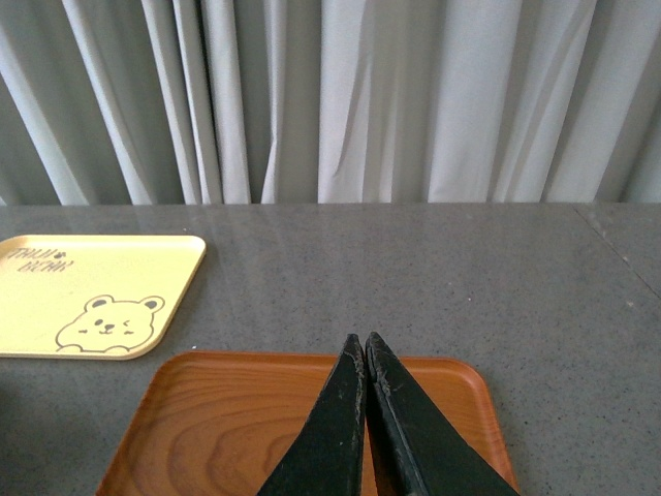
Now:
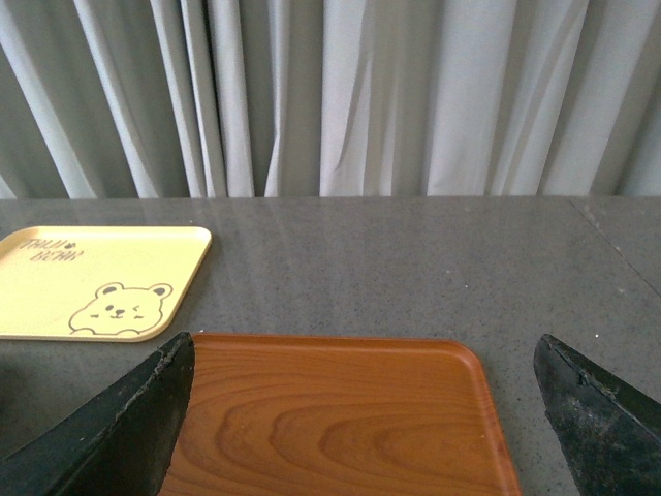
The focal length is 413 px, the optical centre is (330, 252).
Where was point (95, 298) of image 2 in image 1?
[84, 311]
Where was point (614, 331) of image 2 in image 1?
[623, 347]
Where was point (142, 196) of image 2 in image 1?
[135, 203]
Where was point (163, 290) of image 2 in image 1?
[155, 304]
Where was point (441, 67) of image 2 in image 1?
[443, 71]
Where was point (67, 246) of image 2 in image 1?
[57, 256]
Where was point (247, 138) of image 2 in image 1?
[243, 144]
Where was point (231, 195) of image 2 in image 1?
[227, 202]
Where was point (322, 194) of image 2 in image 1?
[320, 201]
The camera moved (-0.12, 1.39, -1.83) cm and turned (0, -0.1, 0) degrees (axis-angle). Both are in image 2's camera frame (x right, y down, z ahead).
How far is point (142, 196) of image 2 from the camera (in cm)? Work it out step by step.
Match in image 1: (135, 203)
Lens distortion: small
Corrected for the turn = (135, 203) rotated by (0, 0.1, 0) degrees = (136, 203)
Shift in y = 203 - 196 = 7 px, too small to triangulate
Depth ≈ 73.0 cm
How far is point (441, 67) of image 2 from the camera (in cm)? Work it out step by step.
Match in image 1: (443, 71)
Lens distortion: small
Corrected for the turn = (443, 71) rotated by (0, 0.1, 0) degrees = (444, 71)
Shift in y = 71 - 67 = 4 px, too small to triangulate
Depth ≈ 60.0 cm
